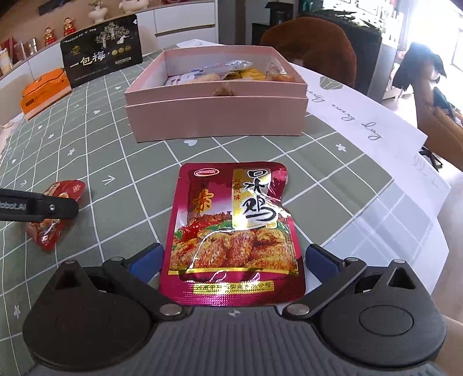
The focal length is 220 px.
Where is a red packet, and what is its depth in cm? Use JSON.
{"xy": [232, 247], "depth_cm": 14.6}
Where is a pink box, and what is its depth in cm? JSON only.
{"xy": [261, 107], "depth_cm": 21.5}
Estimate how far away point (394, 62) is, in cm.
135.4
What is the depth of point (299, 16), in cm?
159.4
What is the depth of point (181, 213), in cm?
16.5
